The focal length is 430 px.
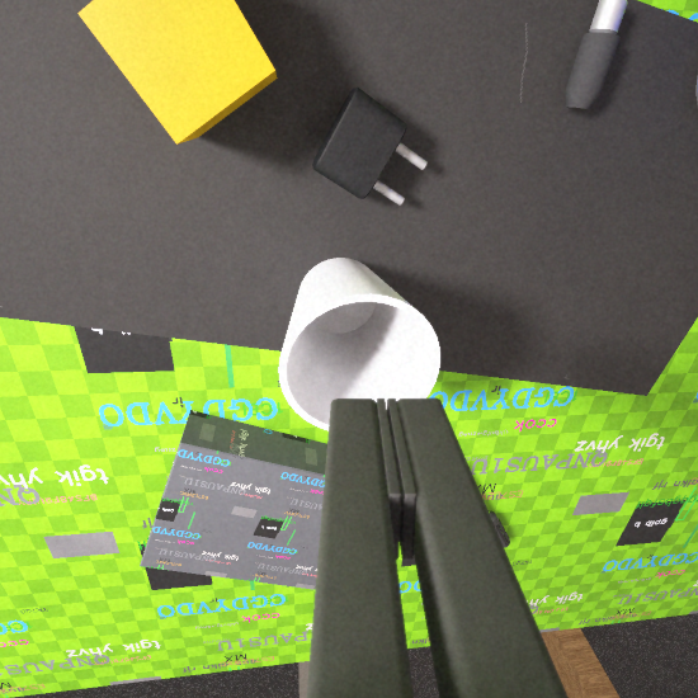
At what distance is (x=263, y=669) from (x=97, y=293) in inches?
76.14

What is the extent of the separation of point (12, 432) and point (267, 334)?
16.8 cm

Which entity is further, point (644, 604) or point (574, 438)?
point (644, 604)

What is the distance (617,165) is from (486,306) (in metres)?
0.10

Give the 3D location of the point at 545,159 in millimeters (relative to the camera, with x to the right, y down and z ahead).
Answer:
(102, -99, 222)

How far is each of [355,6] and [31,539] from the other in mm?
383

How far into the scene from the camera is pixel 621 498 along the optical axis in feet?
1.22

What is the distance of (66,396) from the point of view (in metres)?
0.25

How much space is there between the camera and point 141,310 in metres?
0.23

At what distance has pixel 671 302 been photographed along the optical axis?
27.7 cm

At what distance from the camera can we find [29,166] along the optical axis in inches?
7.62

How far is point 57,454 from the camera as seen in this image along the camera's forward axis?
0.27m

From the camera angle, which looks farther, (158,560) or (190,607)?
(190,607)

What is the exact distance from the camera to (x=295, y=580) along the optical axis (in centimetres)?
31.5

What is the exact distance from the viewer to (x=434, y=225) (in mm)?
231

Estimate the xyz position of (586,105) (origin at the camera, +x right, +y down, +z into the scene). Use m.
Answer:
(0.111, -0.114, 0.200)

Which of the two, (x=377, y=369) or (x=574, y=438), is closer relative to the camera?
(x=377, y=369)
